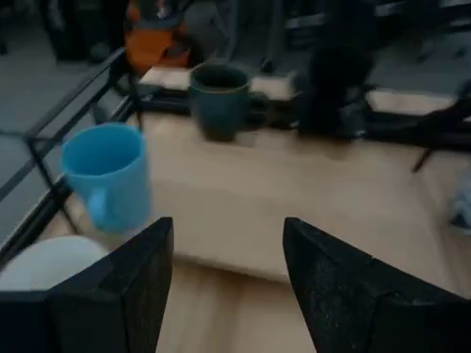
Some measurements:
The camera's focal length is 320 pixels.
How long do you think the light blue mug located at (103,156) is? about 11.9 cm
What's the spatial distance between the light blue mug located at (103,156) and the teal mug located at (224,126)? about 21.6 cm
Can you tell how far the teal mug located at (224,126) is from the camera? about 50.5 cm
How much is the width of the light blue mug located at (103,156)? about 7.8 cm
